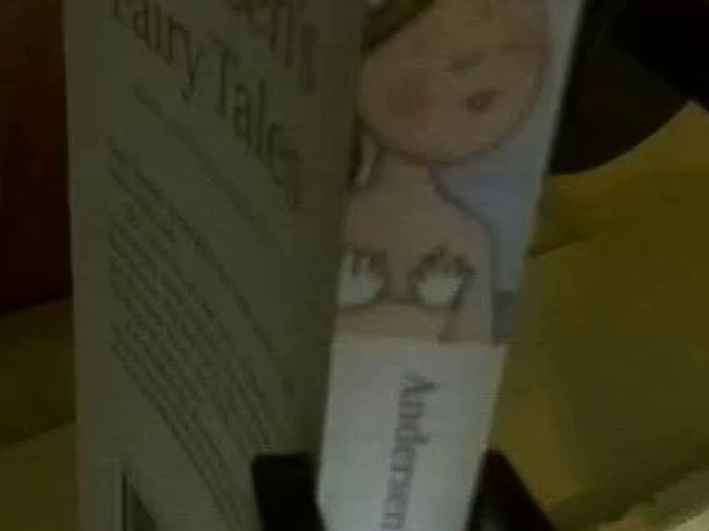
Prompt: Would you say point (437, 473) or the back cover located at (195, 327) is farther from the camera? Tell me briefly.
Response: Farther: the back cover located at (195, 327)

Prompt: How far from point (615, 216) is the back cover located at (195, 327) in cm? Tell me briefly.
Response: I get 53.1 centimetres.

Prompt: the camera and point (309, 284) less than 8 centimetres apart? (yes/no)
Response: No.

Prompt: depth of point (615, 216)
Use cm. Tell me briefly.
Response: It's roughly 68.9 centimetres from the lens.

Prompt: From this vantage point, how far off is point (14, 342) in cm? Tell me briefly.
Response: Approximately 50.6 centimetres.

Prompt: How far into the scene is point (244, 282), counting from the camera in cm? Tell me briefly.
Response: About 16.7 centimetres.

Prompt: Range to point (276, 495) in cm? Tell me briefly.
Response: Depth: 15.2 centimetres.

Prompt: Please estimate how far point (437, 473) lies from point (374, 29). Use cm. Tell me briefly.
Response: The distance is about 5.9 centimetres.

